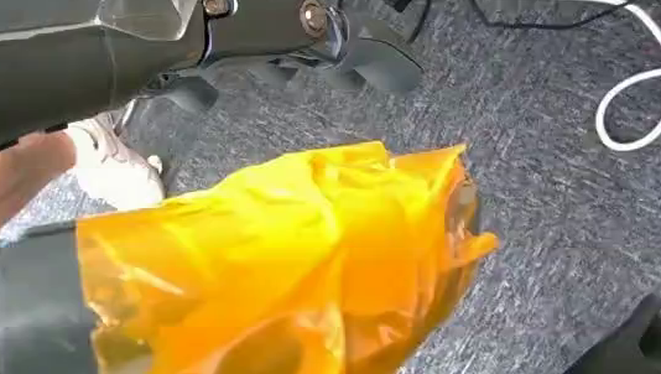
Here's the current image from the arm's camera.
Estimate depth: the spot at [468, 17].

85.8 cm

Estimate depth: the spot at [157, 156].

114.3 cm

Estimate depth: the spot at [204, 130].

109.1 cm

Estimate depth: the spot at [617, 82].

72.7 cm

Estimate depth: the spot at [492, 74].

81.5 cm

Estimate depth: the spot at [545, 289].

71.2 cm

